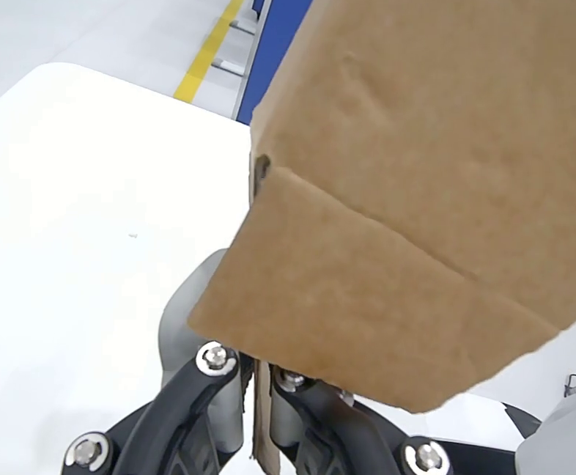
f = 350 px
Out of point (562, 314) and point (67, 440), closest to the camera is point (562, 314).
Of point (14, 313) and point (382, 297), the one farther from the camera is point (14, 313).
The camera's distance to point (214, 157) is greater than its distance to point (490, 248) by 455 mm.
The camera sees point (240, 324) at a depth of 75 mm.
